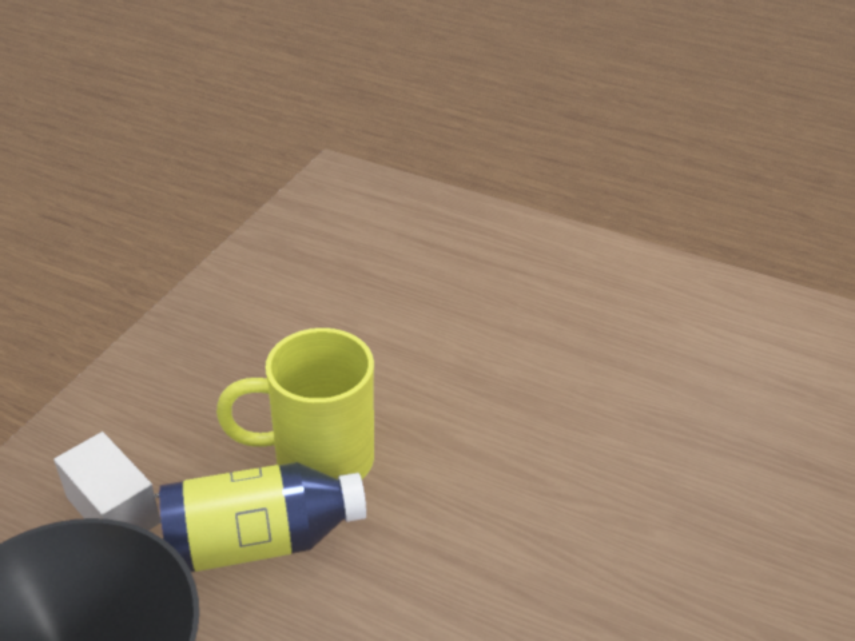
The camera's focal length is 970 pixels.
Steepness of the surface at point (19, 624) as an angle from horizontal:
53°
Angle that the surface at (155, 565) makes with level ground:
58°
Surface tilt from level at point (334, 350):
90°
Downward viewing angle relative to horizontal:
41°
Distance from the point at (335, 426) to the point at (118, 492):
15 cm
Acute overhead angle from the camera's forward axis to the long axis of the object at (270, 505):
75°
